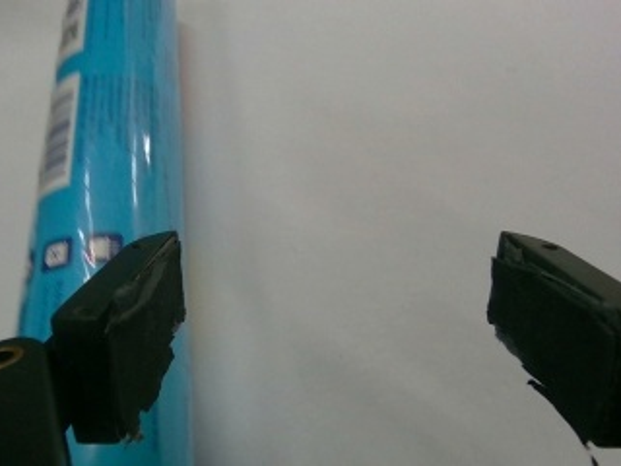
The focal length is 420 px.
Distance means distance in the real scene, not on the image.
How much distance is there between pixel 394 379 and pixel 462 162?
0.374 feet

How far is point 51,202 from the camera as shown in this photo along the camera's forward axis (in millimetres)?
146

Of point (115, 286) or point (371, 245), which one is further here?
point (371, 245)

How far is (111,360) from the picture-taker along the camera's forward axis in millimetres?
64

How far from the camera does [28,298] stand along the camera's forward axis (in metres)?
0.132

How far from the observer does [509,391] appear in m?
0.167

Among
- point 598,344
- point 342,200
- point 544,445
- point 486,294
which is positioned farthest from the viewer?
point 342,200

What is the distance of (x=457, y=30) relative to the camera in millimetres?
262

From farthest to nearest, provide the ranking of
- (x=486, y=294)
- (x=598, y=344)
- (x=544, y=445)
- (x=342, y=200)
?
(x=342, y=200) → (x=486, y=294) → (x=544, y=445) → (x=598, y=344)

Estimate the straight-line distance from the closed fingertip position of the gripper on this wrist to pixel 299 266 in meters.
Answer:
0.086

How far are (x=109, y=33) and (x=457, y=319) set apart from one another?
198 millimetres

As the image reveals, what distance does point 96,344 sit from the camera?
6.3 centimetres

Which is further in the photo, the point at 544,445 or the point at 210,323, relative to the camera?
the point at 210,323

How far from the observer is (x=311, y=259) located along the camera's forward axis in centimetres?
19.9

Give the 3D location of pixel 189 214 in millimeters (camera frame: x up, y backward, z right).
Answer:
(9, -215, -62)

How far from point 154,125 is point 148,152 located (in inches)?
0.62

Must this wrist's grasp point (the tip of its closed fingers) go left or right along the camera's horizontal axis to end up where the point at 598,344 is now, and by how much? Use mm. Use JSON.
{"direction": "right", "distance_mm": 39}

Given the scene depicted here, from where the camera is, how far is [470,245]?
196mm

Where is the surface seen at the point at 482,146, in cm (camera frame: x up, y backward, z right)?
(4.5, -22.0, 8.9)

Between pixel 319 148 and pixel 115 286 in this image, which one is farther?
pixel 319 148

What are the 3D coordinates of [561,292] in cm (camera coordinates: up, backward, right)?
(-1.0, -7.4, 4.4)

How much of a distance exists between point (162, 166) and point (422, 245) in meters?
0.120

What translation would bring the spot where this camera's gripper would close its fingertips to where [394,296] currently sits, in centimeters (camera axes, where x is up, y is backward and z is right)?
(-2.1, -7.5, 3.1)

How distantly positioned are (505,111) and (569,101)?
0.035 metres

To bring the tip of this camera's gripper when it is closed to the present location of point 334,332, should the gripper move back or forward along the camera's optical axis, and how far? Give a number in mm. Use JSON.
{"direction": "forward", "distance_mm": 70}

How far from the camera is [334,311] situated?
18.7 cm

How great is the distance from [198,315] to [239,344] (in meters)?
0.024
